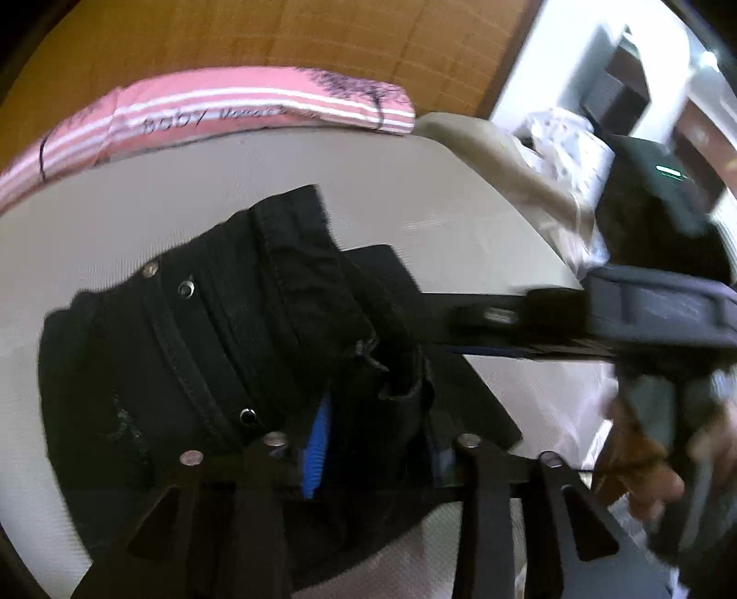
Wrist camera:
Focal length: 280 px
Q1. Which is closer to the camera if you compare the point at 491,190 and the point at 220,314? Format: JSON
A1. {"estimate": "point at 220,314"}

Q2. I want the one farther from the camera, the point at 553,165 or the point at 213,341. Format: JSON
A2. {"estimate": "point at 553,165"}

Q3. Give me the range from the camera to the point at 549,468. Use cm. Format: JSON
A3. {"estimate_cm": 6.1}

